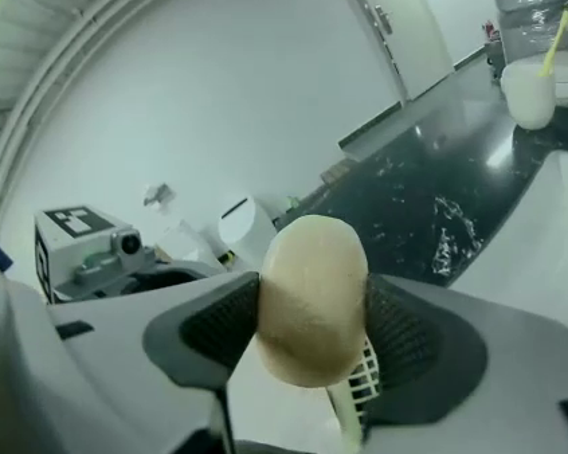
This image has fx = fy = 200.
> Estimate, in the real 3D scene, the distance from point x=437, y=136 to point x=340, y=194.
0.21 meters
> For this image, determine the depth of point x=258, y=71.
1.48 meters
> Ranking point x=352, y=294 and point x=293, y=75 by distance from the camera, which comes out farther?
point x=293, y=75
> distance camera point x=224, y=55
1.37 meters
